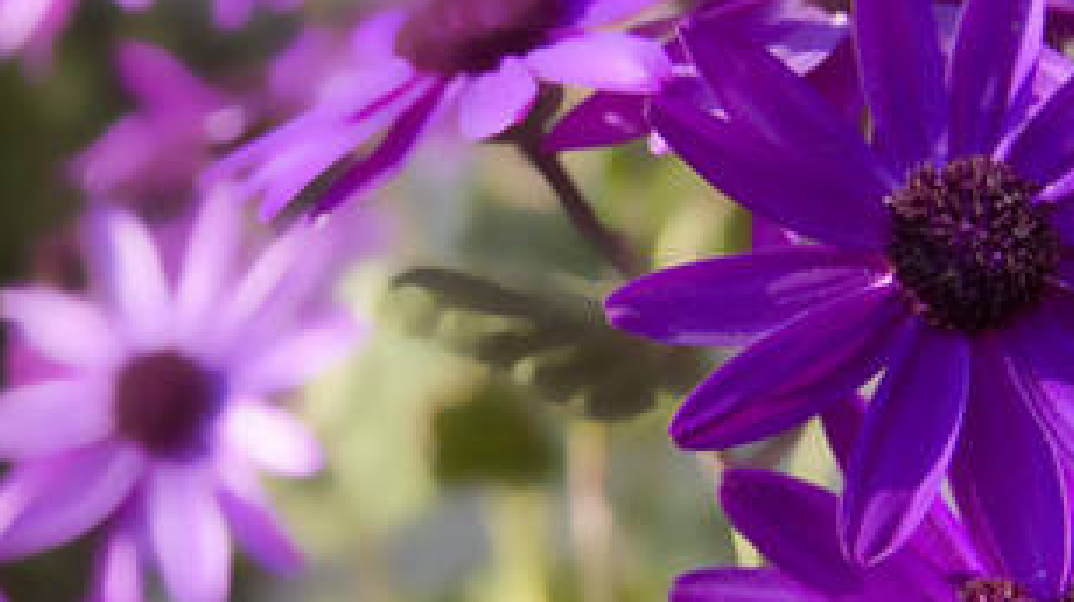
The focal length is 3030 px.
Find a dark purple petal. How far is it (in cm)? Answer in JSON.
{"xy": [739, 292], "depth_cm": 18.9}
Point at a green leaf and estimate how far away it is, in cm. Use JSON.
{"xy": [550, 344], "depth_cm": 22.1}
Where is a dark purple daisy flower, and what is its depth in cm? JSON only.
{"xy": [970, 271], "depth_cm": 19.0}
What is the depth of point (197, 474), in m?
0.273
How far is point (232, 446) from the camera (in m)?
0.274
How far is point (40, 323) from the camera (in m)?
0.283
